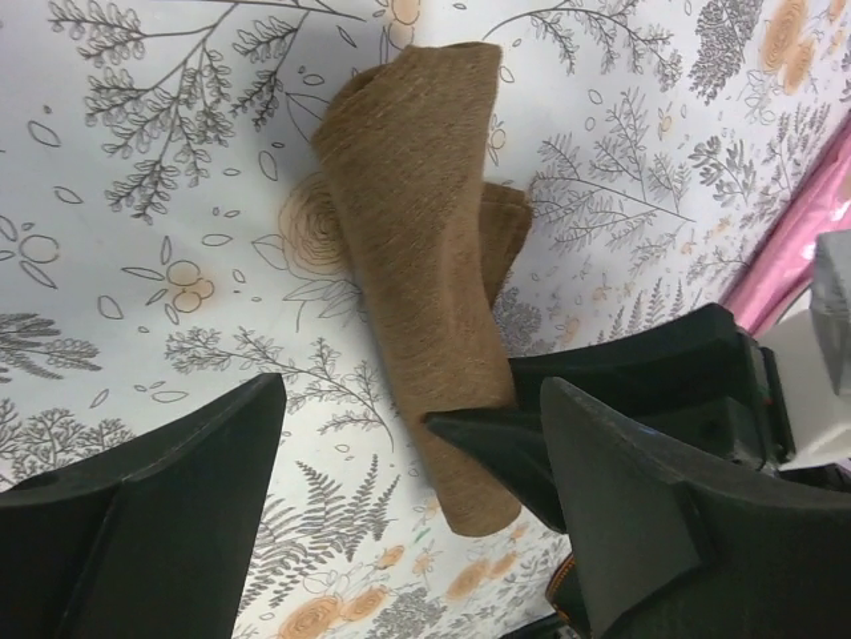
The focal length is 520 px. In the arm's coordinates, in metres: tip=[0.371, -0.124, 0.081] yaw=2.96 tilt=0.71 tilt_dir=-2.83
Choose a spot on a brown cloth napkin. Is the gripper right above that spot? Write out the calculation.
Brown cloth napkin: pixel (400, 139)
Going straight down, the gripper lands at: (309, 300)
Error right in the image ≈ 0.015 m
Error up in the image ≈ 0.062 m
Image right, in the arm's axes = (cos(yaw), sin(yaw)) = (cos(2.96), sin(2.96)) = (-0.984, 0.181)
Image up, in the arm's axes = (-sin(yaw), cos(yaw)) = (-0.181, -0.984)
Move = error right * image right + error up * image up = 0.015 * (-0.984, 0.181) + 0.062 * (-0.181, -0.984) = (-0.026, -0.058) m
New position = tip + move = (0.371, -0.124) + (-0.026, -0.058) = (0.345, -0.182) m
Distance to move = sqrt((-0.026)^2 + (-0.058)^2) = 0.064 m
Lined up (within 0.02 m)? 0.064 >= 0.02, so no
